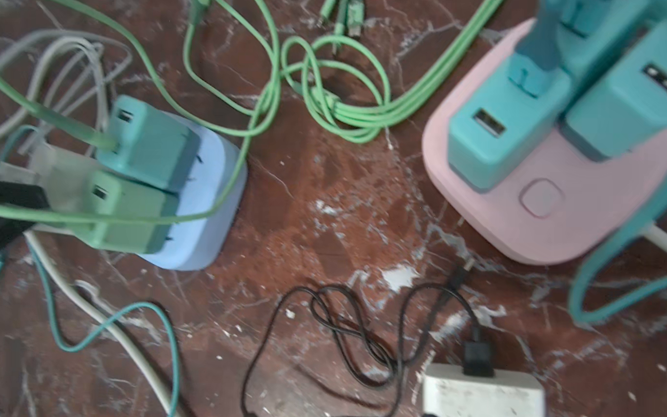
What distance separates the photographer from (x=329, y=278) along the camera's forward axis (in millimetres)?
216

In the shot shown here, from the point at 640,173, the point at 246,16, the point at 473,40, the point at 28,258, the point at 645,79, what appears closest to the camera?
the point at 645,79

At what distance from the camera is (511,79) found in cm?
12.6

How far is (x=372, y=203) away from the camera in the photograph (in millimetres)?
216

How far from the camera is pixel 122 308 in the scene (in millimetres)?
273

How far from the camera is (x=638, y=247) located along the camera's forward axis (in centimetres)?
16.4

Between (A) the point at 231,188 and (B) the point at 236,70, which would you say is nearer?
(A) the point at 231,188

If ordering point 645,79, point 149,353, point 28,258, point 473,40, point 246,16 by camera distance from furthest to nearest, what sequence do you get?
point 28,258, point 246,16, point 149,353, point 473,40, point 645,79

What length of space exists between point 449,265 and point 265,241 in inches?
5.00

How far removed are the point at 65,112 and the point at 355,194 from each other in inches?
12.51

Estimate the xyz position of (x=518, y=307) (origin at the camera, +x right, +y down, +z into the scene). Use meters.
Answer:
(0.102, 0.052, 0.177)

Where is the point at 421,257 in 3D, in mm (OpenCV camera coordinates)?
(54, 29, 199)

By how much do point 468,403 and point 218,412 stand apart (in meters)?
0.174

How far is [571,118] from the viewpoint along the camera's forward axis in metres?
0.141

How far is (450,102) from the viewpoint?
18.1 cm

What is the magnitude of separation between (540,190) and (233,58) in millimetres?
240

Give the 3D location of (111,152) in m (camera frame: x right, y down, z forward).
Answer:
(-0.126, -0.029, 0.192)

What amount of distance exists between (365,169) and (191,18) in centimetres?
19.6

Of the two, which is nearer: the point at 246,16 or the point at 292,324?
the point at 292,324

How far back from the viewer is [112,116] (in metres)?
0.197

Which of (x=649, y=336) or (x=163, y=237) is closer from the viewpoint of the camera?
(x=649, y=336)

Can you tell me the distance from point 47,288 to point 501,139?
1.271 feet

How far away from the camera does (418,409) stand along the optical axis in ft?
0.602
